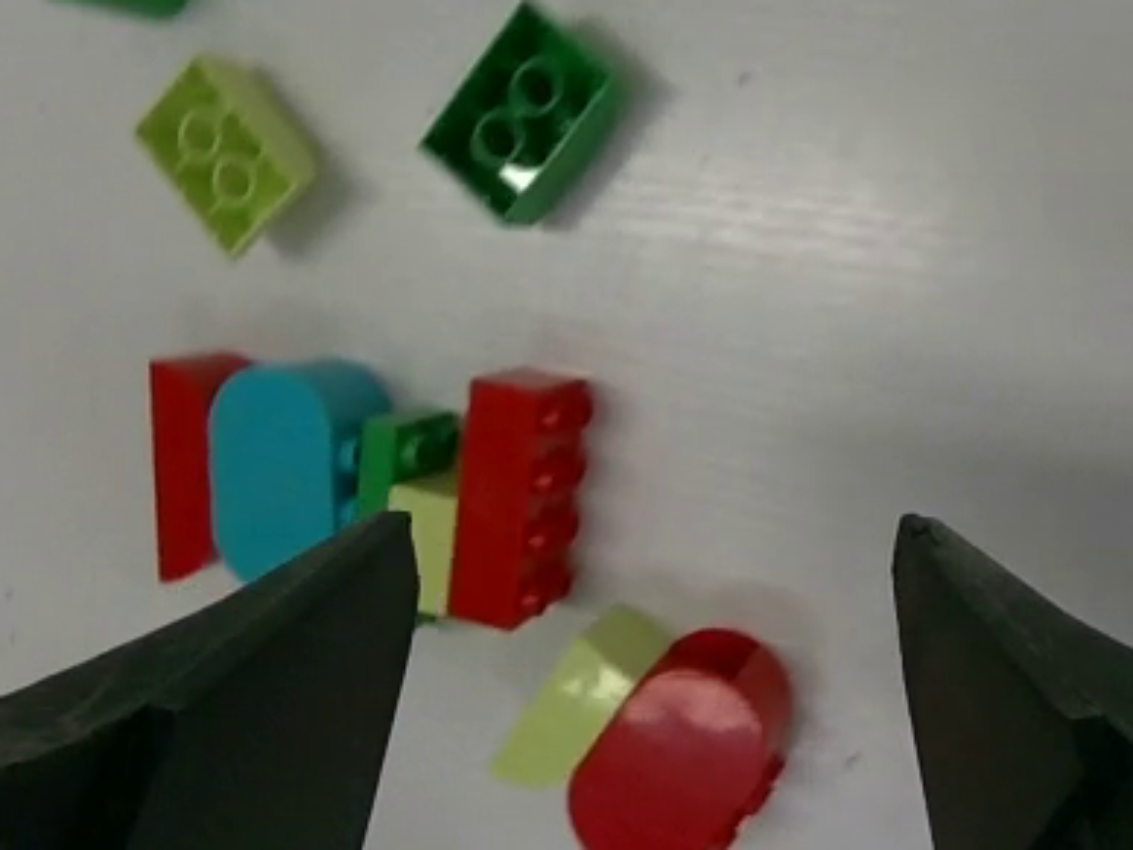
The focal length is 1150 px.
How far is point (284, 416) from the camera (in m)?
0.302
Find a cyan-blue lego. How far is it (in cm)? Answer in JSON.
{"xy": [290, 419], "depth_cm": 30.1}
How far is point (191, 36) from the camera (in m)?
0.331
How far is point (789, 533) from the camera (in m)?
0.299
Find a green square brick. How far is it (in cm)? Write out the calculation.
Position in the image: (535, 106)
Opposite edges: (473, 191), (585, 44)
Apparent size = √((585 − 473)² + (191 − 44)²) = 185 px
True size ≈ 4.7 cm
Distance from the camera = focal length × true size ÷ apparent size = 1150 × 4.7 ÷ 185 = 29.2 cm
